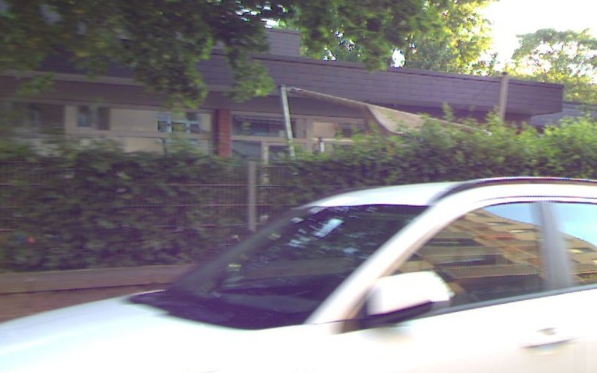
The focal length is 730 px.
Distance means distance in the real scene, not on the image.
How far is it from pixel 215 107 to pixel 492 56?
48.3 meters

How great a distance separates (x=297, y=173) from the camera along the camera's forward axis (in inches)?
324

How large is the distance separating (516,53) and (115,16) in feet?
168

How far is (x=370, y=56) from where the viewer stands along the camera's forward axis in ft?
37.5

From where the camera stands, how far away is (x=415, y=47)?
176 ft

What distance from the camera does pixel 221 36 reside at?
407 inches

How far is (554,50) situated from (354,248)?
53134mm

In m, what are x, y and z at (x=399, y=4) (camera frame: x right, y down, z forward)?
(1.41, -2.42, 9.98)

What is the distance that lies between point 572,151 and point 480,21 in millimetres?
49868

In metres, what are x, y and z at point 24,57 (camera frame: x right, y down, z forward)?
(-3.38, -1.55, 9.45)

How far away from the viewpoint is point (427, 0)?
10294 millimetres

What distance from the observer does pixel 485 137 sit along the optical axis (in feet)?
30.0

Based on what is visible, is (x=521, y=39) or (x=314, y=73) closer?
(x=314, y=73)

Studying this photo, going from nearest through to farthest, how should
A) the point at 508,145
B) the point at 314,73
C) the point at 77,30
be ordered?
the point at 77,30 → the point at 508,145 → the point at 314,73

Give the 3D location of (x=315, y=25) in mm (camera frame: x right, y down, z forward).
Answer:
(277, -2321, 10981)

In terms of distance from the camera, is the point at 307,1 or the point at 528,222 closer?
the point at 528,222

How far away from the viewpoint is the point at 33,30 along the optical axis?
8.13 m

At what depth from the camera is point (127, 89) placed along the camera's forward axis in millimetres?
14491

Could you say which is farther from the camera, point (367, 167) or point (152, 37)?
point (152, 37)

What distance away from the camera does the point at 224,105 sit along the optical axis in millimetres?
15114

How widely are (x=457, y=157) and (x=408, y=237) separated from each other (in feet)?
21.5

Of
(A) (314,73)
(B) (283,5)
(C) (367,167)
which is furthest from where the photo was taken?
(A) (314,73)

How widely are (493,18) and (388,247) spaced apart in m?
57.7
